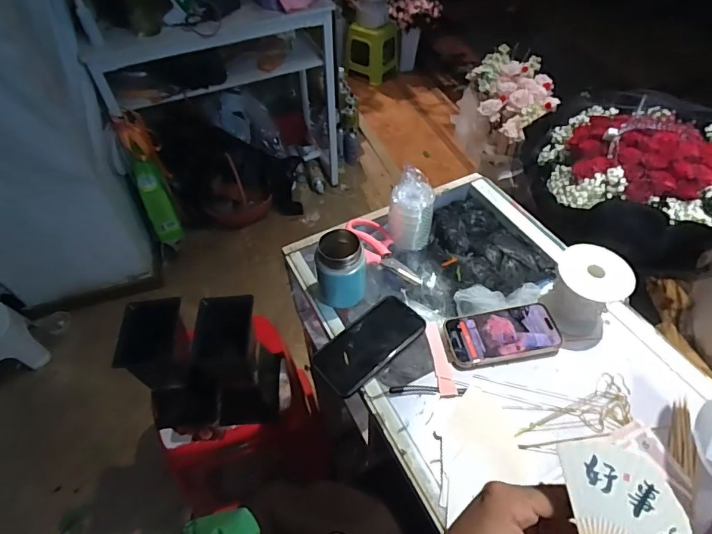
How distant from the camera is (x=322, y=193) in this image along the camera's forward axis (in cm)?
190.8

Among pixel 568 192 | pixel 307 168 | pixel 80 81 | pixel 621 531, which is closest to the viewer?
pixel 621 531

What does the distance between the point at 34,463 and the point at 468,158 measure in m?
2.195

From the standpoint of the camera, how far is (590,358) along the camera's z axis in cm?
59.4

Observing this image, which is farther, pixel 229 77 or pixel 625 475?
pixel 229 77

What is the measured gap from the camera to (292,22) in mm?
1432

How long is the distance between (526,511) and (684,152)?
35.48 inches

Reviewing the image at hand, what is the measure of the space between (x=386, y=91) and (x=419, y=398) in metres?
2.427

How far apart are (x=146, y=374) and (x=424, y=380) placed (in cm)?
49.9

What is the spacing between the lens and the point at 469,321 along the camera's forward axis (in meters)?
0.610

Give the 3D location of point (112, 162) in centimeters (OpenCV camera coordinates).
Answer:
(-77.1, -33.0, 136.5)

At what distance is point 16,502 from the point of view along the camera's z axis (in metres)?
1.170

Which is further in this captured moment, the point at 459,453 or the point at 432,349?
the point at 432,349

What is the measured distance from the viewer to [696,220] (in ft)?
2.789

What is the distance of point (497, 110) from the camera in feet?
4.233

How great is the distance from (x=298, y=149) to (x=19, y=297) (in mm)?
1192

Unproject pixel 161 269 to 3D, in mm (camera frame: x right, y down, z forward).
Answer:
(-693, 8, 1544)

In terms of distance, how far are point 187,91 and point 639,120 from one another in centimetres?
126.9

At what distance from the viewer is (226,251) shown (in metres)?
1.616

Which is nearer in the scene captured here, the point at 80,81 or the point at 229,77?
the point at 80,81

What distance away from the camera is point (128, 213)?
1525 millimetres

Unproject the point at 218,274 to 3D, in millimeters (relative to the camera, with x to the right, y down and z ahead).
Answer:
(-502, 28, 1593)

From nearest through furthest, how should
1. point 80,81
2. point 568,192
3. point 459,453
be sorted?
point 459,453, point 568,192, point 80,81
